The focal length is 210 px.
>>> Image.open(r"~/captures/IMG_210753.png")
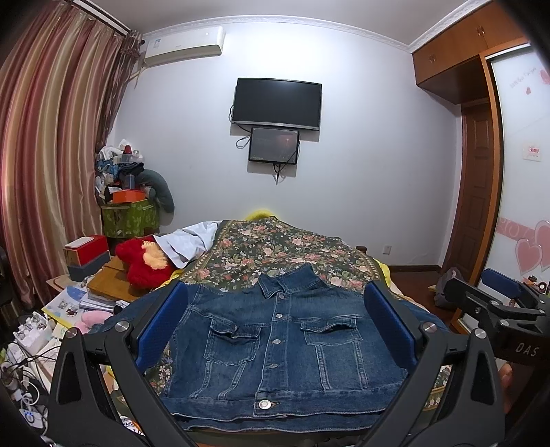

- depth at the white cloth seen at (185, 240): 3 feet
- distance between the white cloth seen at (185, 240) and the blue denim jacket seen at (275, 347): 2 feet
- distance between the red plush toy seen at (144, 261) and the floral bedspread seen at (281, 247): 2 feet
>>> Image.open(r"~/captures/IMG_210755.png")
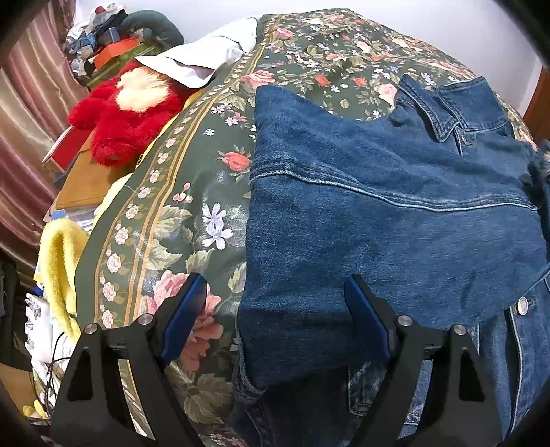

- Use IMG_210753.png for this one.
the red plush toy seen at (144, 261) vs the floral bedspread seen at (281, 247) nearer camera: the red plush toy
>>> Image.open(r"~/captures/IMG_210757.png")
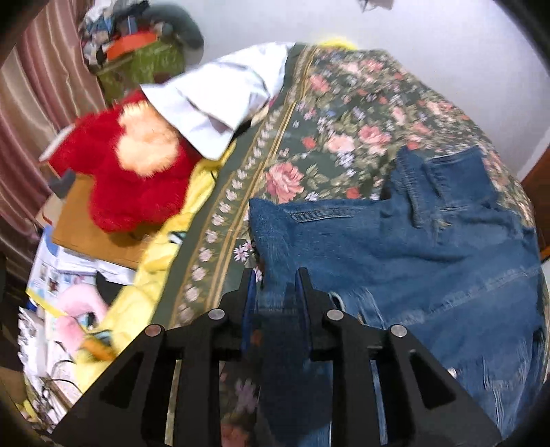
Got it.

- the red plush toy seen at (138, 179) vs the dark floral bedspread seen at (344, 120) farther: the dark floral bedspread
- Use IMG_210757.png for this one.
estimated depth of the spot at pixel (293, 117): 1 foot
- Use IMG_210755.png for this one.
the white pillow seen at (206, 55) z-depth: 1 foot
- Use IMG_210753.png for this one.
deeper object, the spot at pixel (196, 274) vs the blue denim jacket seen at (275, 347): the spot at pixel (196, 274)
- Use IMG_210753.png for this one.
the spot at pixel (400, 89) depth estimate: 5 feet
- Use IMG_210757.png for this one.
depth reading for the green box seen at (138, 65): 2 feet
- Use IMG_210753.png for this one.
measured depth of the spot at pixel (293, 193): 6 feet
